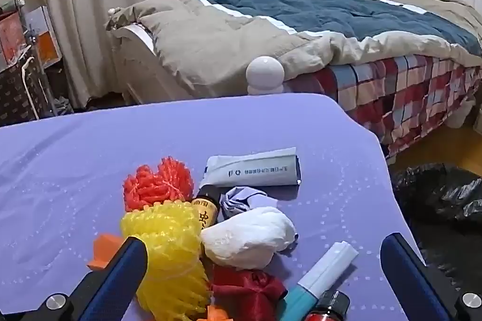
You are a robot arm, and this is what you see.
Q: If a lamp at the camera lit two equally pale objects, which would get more light, the grey tube at (253, 167) or the white wad?
A: the white wad
Q: Suppose a person claims the grey tube at (253, 167) is closer to the lens than the white wad. Is that person wrong or right?
A: wrong
